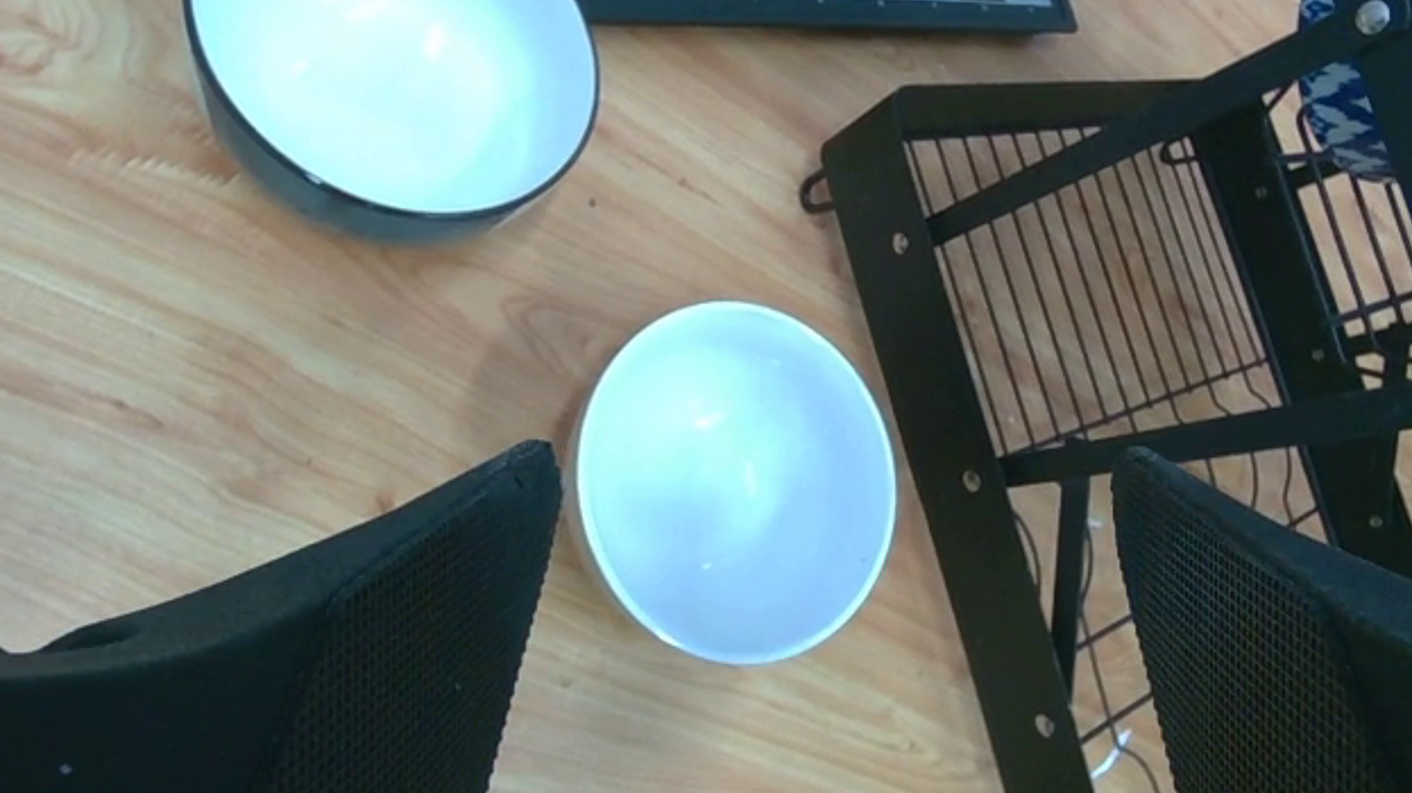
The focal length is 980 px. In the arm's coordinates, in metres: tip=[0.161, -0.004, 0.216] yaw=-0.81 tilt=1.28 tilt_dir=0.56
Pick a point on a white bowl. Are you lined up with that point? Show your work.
White bowl: at (395, 53)
Spot straight below the gripper: (469, 579)
Gap right in the image ≈ -0.055 m
Gap up in the image ≈ 0.160 m
Image right, in the arm's axes = (cos(yaw), sin(yaw)) = (cos(-0.81), sin(-0.81)) = (0.689, -0.724)
Image up, in the arm's axes = (-sin(yaw), cos(yaw)) = (0.724, 0.689)
Move = gap right * image right + gap up * image up = -0.055 * (0.689, -0.724) + 0.160 * (0.724, 0.689) = (0.078, 0.150) m
Target = tip + move = (0.161, -0.004) + (0.078, 0.150) = (0.239, 0.146) m
Distance to move = sqrt(0.078^2 + 0.150^2) = 0.169 m
Lined up (within 0.02 m)? 0.169 >= 0.02, so no
